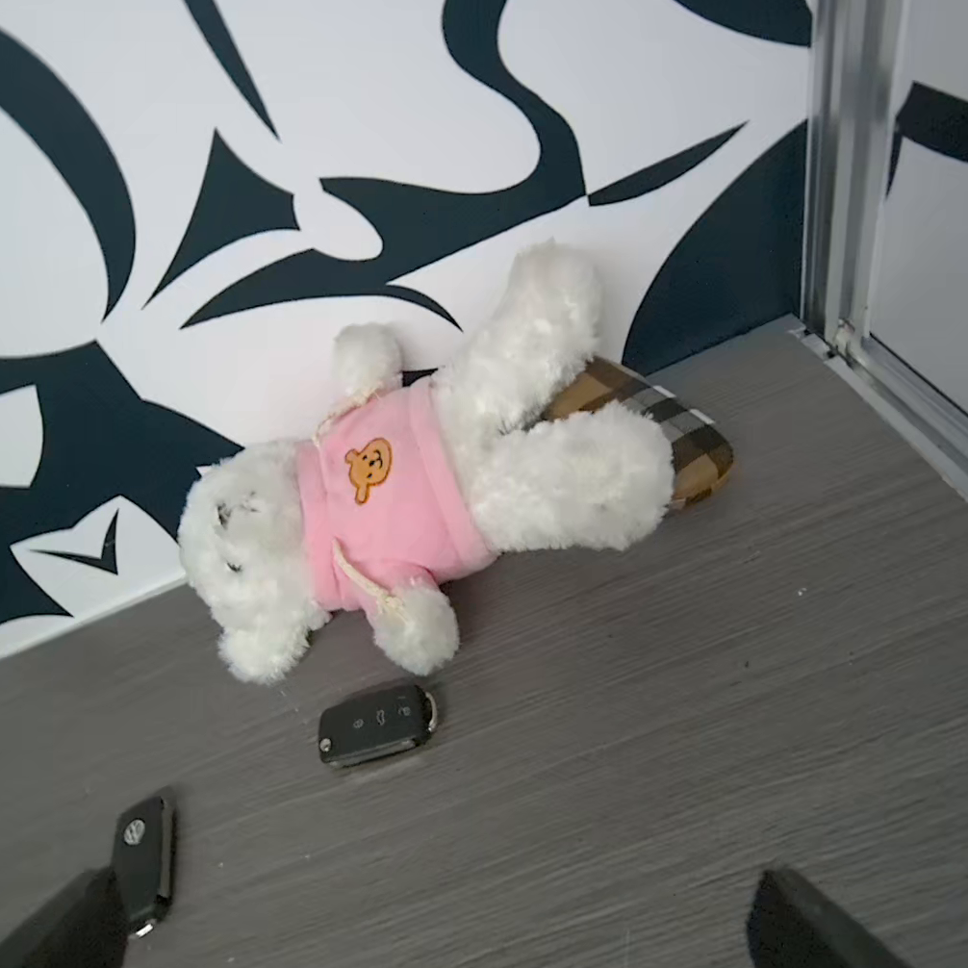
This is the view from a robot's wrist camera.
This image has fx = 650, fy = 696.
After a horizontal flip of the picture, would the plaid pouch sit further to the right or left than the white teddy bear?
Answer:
left
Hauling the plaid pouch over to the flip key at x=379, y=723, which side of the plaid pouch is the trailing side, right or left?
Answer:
right
